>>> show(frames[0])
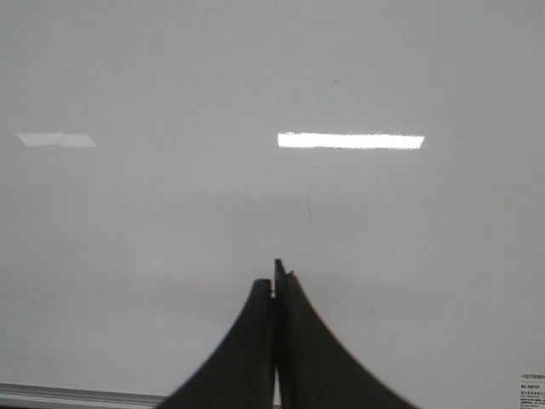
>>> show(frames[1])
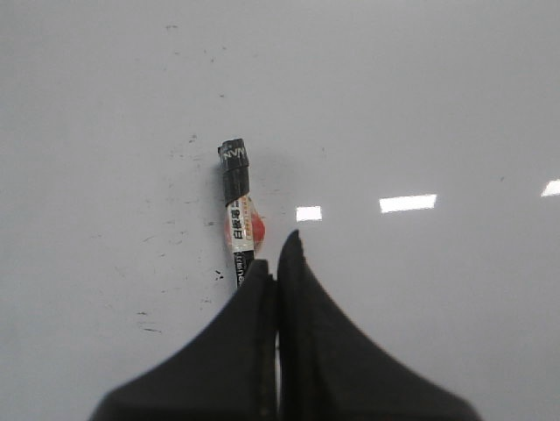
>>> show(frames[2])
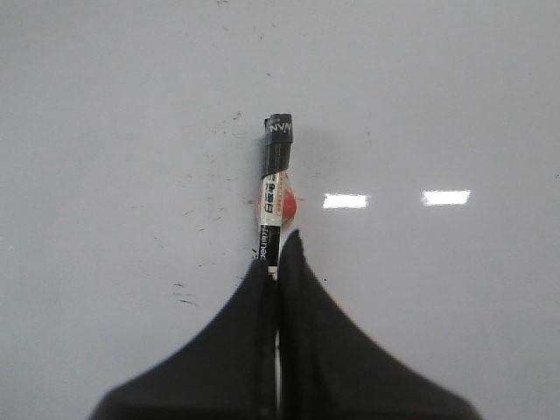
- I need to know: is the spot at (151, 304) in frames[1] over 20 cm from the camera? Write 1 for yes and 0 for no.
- 1
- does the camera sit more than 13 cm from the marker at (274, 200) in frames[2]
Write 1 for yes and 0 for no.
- 1
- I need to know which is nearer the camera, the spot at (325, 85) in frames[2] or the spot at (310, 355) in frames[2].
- the spot at (310, 355) in frames[2]
